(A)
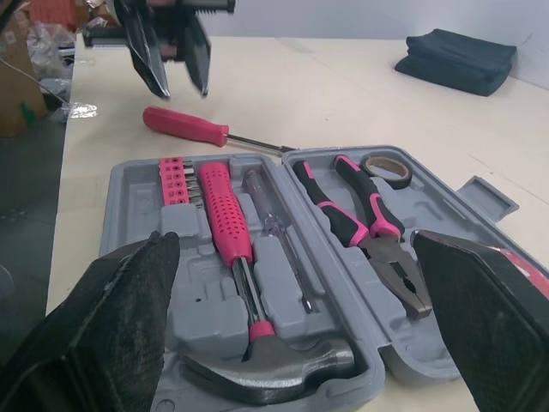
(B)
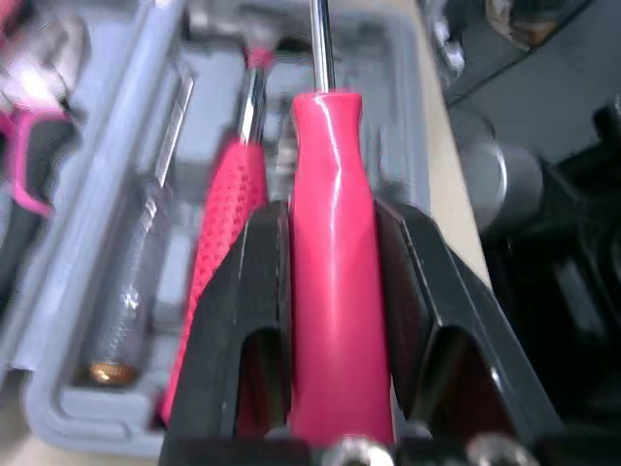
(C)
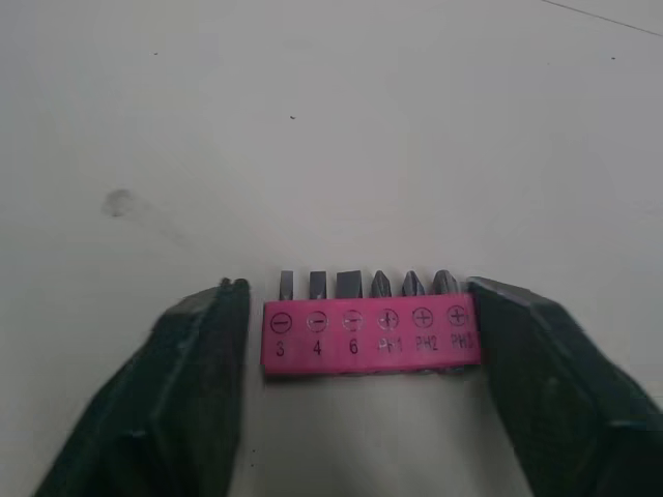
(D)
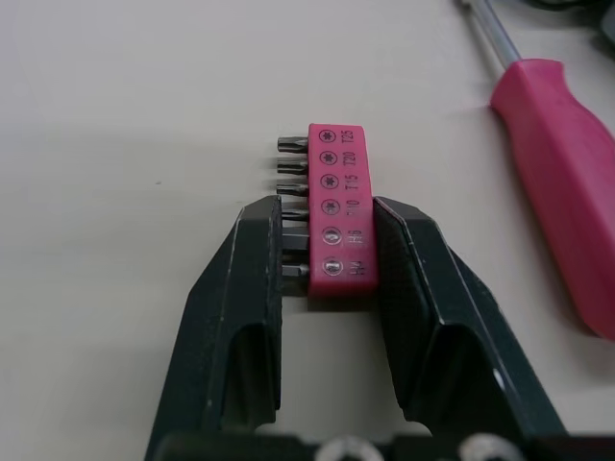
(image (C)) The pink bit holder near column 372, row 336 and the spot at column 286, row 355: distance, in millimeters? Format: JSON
{"estimate_mm": 19}
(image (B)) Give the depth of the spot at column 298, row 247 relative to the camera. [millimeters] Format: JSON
{"estimate_mm": 81}
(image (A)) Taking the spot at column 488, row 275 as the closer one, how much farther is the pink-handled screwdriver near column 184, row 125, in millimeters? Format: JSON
{"estimate_mm": 255}
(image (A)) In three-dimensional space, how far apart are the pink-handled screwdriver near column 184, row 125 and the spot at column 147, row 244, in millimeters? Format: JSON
{"estimate_mm": 262}
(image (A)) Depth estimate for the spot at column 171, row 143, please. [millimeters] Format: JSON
{"estimate_mm": 319}
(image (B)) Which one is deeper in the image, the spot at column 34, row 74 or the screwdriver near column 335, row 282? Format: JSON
{"estimate": "spot at column 34, row 74"}
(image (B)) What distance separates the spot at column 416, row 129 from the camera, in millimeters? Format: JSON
{"estimate_mm": 162}
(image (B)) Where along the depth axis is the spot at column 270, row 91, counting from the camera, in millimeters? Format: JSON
{"estimate_mm": 169}
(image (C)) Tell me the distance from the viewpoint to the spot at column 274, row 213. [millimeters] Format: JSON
{"estimate_mm": 111}
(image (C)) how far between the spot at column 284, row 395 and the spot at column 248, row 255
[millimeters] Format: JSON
{"estimate_mm": 36}
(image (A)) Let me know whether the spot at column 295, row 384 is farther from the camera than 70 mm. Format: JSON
{"estimate": true}
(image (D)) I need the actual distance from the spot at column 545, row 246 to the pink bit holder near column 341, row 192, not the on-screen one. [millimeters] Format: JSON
{"estimate_mm": 58}
